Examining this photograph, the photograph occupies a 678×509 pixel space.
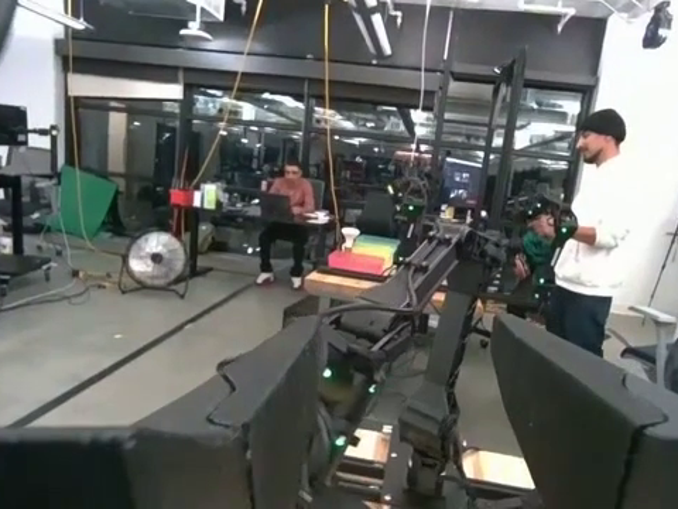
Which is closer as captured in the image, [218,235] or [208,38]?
[208,38]

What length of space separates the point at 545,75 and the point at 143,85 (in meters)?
4.073

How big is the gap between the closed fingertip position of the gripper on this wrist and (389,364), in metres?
0.388

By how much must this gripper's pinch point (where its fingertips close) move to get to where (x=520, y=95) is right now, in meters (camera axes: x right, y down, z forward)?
(0.691, -0.639, 1.627)

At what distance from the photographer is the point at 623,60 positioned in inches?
154.71

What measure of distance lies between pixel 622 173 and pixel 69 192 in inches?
202.88

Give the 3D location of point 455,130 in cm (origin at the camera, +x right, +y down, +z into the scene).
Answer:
(115.2, -121.6, 444.1)

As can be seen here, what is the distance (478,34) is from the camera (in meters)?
4.214

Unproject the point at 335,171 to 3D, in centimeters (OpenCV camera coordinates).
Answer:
(-2.6, -83.7, 466.5)

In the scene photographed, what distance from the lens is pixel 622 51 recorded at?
392.8 centimetres

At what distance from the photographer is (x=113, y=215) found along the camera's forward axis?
5.216m

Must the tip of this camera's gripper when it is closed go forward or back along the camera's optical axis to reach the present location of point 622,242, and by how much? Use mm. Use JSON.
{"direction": "forward", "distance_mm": 1788}

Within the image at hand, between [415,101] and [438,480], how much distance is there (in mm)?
4222

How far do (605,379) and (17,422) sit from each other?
272.0 centimetres

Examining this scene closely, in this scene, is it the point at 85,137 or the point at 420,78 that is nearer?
the point at 420,78

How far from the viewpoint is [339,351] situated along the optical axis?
0.458m

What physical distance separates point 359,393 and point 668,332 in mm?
2531

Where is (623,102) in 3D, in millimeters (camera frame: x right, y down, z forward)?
(2568, -1371, 3941)

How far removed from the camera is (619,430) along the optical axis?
0.194ft

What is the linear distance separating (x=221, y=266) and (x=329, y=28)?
2.726m

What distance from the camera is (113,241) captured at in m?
5.160

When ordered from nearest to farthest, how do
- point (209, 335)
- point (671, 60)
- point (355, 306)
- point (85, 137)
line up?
point (355, 306), point (209, 335), point (671, 60), point (85, 137)

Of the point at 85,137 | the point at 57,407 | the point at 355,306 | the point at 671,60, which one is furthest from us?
the point at 85,137

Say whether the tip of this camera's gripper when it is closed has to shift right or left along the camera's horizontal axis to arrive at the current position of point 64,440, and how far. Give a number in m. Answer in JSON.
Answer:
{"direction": "left", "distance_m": 0.039}

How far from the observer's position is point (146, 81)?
16.146 feet

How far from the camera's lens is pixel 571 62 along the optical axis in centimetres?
414.8

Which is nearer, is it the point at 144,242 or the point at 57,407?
the point at 57,407
